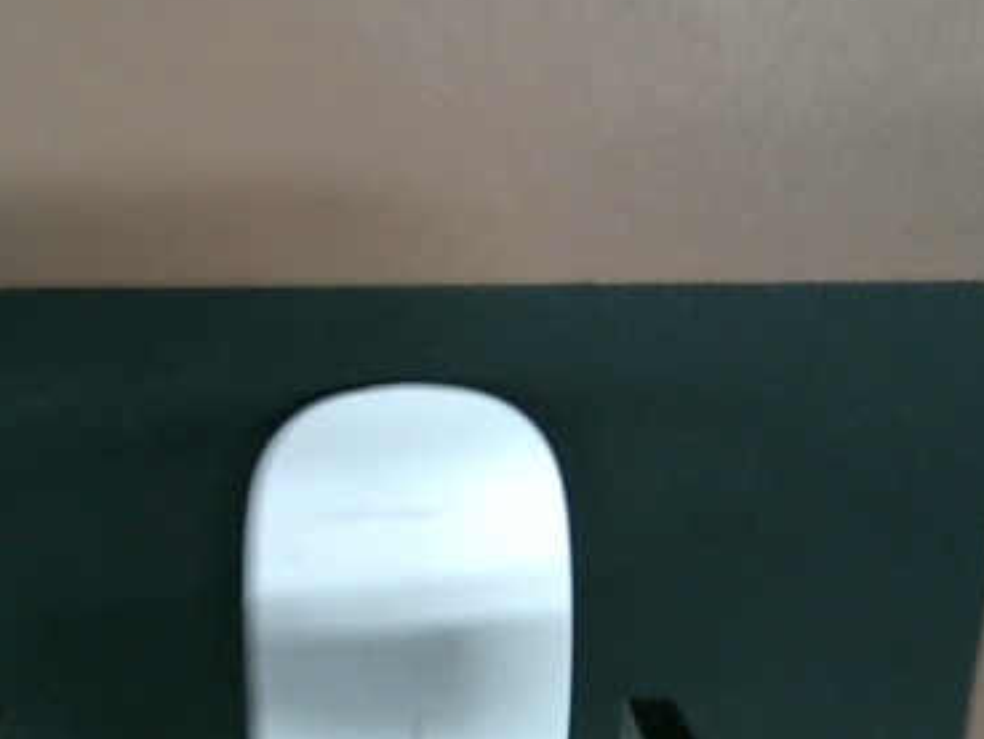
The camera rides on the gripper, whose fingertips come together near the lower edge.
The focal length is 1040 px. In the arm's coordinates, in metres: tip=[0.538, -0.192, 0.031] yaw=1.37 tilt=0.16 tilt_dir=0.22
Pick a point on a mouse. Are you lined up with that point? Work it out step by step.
Mouse: pixel (406, 614)
Where the gripper would land: (321, 650)
Error right in the image ≈ 0.015 m
Error up in the image ≈ 0.005 m
Image right, in the arm's axes = (cos(yaw), sin(yaw)) = (cos(1.37), sin(1.37)) = (0.199, 0.980)
Image up, in the arm's axes = (-sin(yaw), cos(yaw)) = (-0.980, 0.199)
Move = error right × image right + error up × image up = 0.015 × (0.199, 0.980) + 0.005 × (-0.980, 0.199) = (-0.002, 0.016) m
New position = tip + move = (0.538, -0.192) + (-0.002, 0.016) = (0.536, -0.176) m
Distance to move = √((-0.002)² + 0.016²) = 0.016 m
Lined up (within 0.02 m)? 0.016 < 0.02, so yes
